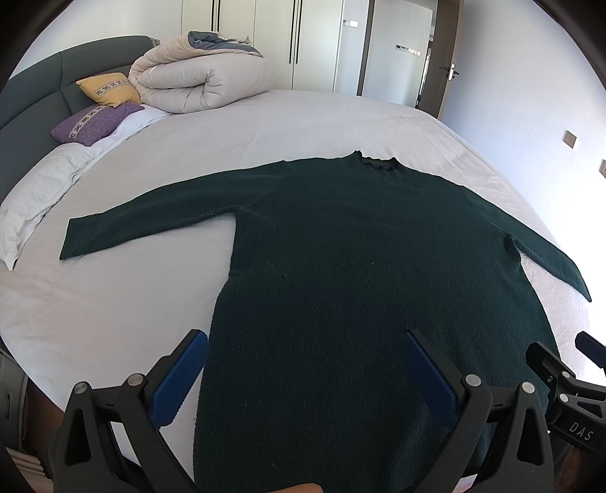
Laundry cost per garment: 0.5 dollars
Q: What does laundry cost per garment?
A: 0.5 dollars
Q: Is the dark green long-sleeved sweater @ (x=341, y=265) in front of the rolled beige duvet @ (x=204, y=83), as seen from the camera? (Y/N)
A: Y
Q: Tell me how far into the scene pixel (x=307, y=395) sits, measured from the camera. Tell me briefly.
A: Roughly 0.161 m from the viewpoint.
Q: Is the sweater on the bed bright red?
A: No, it's dark green
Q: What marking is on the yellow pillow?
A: It has a light patterned band across it.
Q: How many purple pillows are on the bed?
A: Just one
